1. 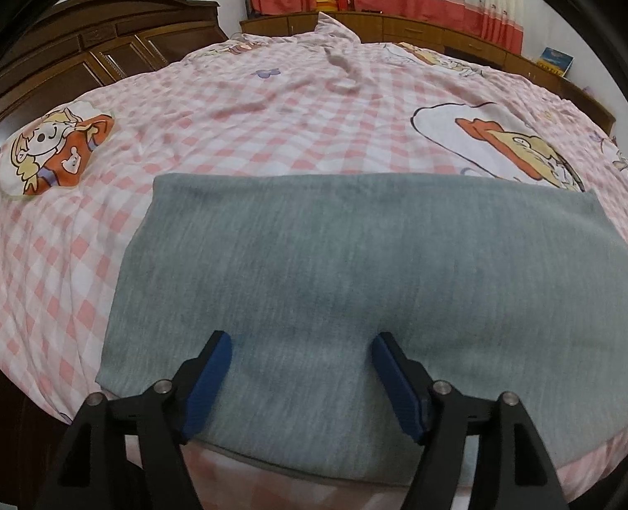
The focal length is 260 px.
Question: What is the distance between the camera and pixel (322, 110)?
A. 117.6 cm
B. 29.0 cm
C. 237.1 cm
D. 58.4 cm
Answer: B.

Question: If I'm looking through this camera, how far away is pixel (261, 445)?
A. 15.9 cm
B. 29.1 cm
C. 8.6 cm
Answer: C.

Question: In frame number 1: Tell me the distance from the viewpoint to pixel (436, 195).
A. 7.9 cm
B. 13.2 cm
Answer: B.

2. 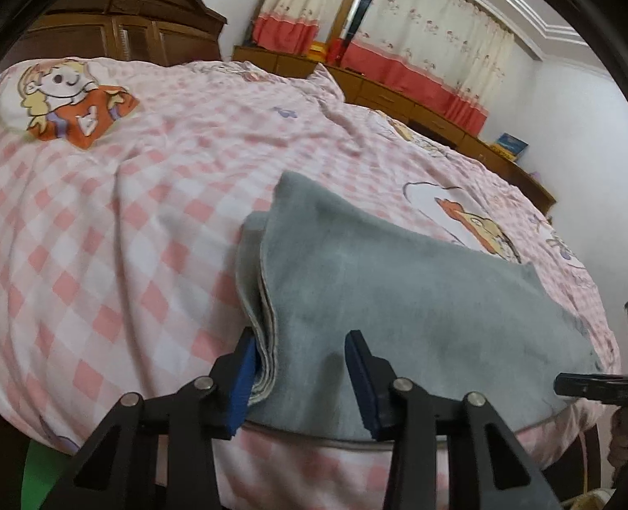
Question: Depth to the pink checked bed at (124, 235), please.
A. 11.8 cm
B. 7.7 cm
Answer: A.

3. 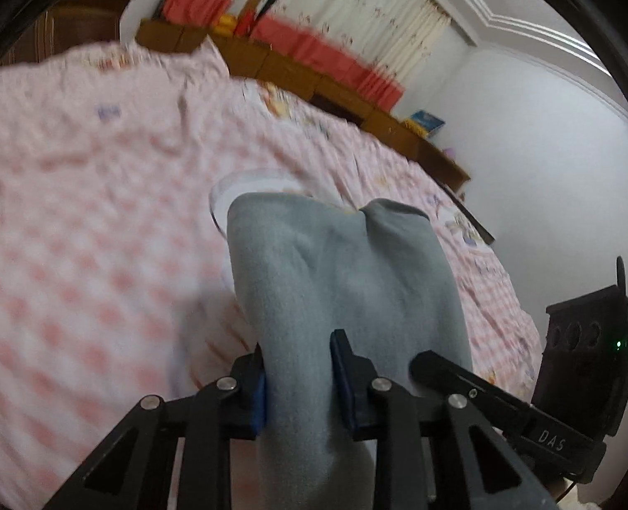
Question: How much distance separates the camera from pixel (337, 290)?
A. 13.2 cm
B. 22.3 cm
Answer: A.

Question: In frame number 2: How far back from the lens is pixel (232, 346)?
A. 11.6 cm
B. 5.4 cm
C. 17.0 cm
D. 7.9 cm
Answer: A.

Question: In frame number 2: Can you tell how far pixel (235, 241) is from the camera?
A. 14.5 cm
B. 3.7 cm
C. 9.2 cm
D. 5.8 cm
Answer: A.

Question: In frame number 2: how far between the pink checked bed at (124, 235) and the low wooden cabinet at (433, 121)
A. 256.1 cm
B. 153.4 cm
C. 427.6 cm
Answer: A.

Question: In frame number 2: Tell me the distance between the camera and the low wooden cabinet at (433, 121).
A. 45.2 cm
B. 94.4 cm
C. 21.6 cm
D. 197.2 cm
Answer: D.

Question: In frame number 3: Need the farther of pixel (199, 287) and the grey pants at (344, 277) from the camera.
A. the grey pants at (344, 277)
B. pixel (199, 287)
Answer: B.

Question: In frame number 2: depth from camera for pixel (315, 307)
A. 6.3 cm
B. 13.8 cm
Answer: B.

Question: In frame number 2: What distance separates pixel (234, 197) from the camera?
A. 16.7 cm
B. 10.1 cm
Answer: A.

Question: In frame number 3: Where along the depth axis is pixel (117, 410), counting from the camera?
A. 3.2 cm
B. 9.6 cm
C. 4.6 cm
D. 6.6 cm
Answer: B.

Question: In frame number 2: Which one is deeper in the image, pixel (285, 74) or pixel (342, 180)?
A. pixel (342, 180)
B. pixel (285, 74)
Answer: B.

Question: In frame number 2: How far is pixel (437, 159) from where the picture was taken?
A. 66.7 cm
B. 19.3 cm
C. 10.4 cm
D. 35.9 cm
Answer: A.

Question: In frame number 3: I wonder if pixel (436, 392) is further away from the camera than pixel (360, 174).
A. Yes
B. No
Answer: B.

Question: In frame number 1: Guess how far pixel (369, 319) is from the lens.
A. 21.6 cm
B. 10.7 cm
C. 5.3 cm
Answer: B.

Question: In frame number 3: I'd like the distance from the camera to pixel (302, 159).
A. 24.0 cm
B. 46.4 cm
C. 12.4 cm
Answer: B.

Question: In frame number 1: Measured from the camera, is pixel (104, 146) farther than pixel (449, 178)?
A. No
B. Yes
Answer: B.

